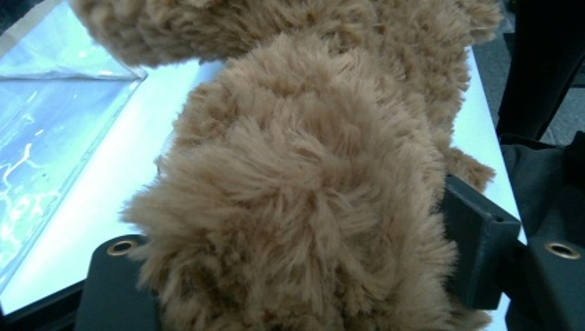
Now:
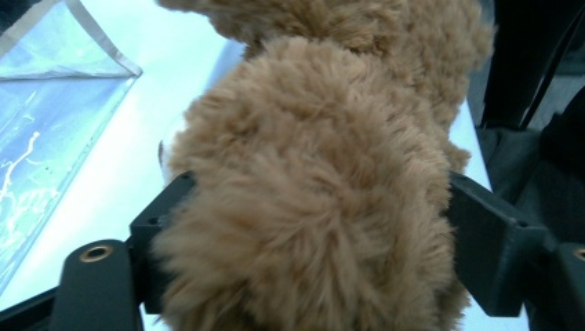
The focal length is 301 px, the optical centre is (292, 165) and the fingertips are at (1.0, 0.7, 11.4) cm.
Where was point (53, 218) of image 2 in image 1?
[51, 224]
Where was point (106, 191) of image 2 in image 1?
[106, 199]
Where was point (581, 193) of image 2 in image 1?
out of view
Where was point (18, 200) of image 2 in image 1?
[14, 204]
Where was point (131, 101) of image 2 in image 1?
[135, 105]
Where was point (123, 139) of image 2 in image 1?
[124, 146]
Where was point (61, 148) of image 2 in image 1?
[61, 152]
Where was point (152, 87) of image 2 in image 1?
[156, 91]
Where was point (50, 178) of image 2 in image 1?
[48, 184]
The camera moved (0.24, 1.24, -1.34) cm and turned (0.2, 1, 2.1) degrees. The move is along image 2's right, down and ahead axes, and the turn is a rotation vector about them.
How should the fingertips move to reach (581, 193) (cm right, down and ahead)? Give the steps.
Match in image 1: out of view, so can't triangulate
Depth ≈ 22.9 cm
Right of the camera ≈ 22.2 cm
Down from the camera ≈ 2.2 cm
Offset = (right, down, depth) - fingertips = (22.2, 2.2, 22.9) - (1.0, 0.7, 11.4) = (21.2, 1.5, 11.5) cm
Between the fingers? no
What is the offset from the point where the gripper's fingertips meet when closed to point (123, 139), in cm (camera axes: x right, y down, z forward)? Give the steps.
Match in image 1: (124, 146)
Lens distortion: small
Corrected for the turn = (124, 146) rotated by (-0.2, -1, -2.1) degrees = (117, 153)
Parallax in y = 153 - 139 = 14 px
Pixels from centre = 153 - 165 = -12 px
Depth = (focal length · move down - pixels from centre · move ahead) / parallax = (301 · 1.24 - (-12) · (-1.34)) / 14 = (373.24 - 16.08) / 14 = 357.16 / 14 = 25.5 cm
Right of the camera ≈ -14.5 cm
Down from the camera ≈ -2.2 cm
Offset = (right, down, depth) - fingertips = (-14.5, -2.2, 25.5) - (1.0, 0.7, 11.4) = (-15.5, -2.9, 14.1) cm
Between the fingers? no
